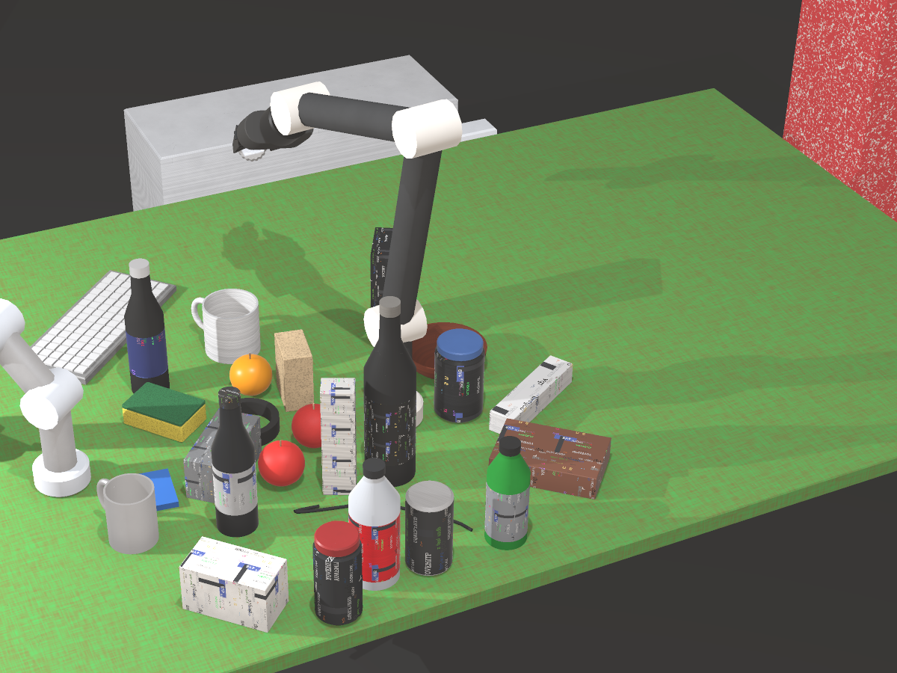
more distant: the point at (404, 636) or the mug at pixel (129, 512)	The point at (404, 636)
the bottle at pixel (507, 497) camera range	7.9 ft
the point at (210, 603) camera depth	7.6 ft
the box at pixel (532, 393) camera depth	8.9 ft
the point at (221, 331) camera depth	9.2 ft
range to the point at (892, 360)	9.4 ft
